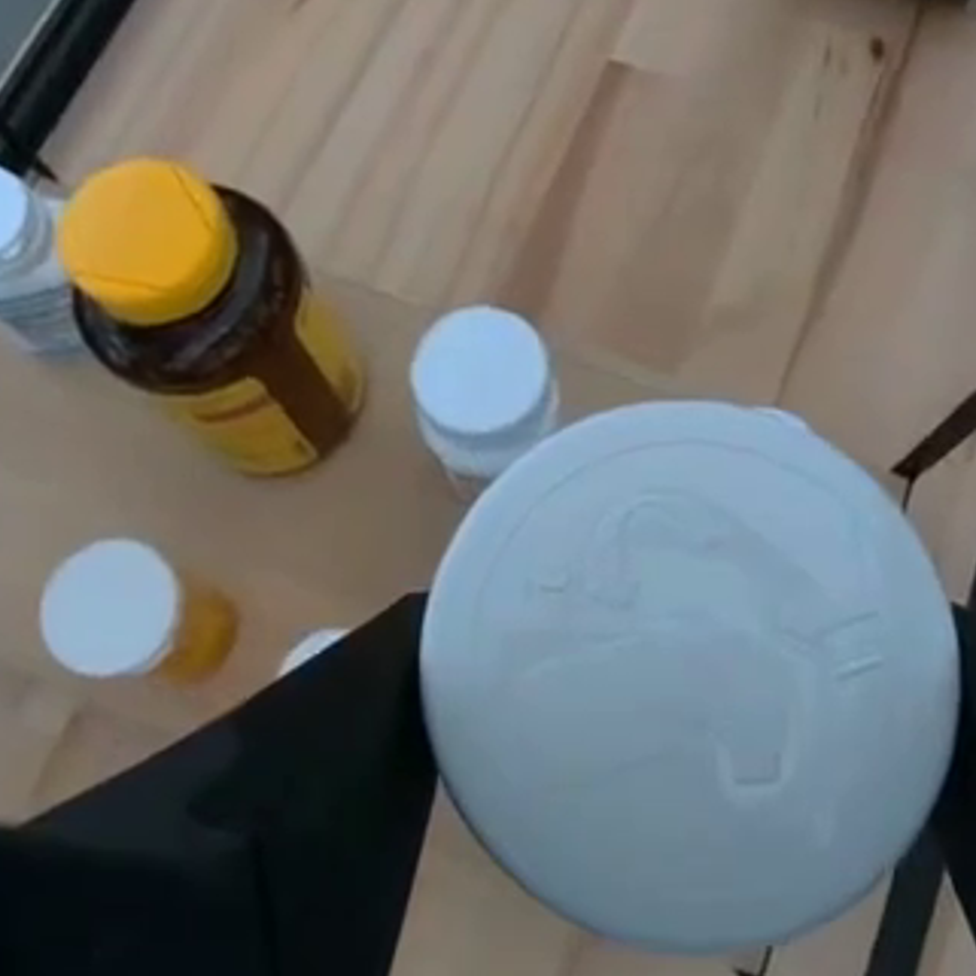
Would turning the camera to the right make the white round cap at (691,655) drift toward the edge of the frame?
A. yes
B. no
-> B
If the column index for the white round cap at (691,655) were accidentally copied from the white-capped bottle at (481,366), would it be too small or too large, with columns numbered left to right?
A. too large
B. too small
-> B
